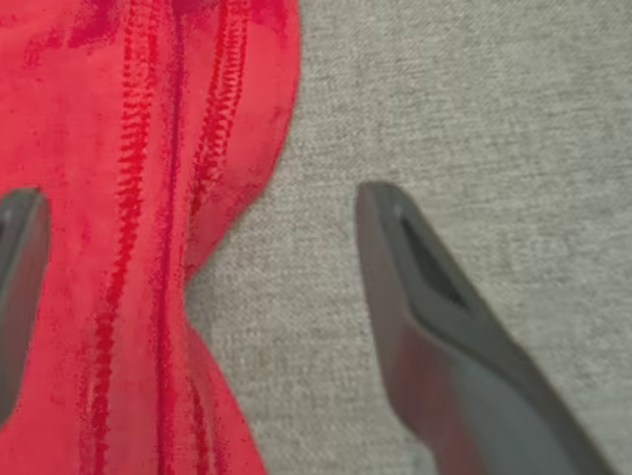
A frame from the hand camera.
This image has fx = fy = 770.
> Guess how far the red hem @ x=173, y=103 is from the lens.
Around 0.150 m.
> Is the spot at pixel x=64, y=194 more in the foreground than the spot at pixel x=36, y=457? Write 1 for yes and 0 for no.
0
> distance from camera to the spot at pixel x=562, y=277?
Around 0.140 m.
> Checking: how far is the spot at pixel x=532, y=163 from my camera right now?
Around 0.150 m.
